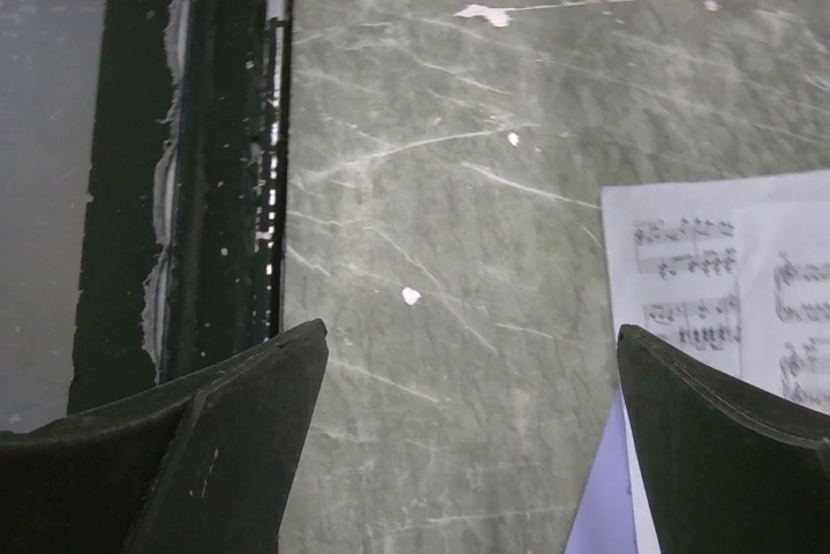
What lateral correction lines the TCP up with the white page at <813, 245>?
A: left 17.4 centimeters
B: right 17.4 centimeters
B
How far must the jaws travel forward to reach the level of the white page at <813, 245>?
A: 36.9 centimeters
B: 9.6 centimeters
C: 18.9 centimeters
B
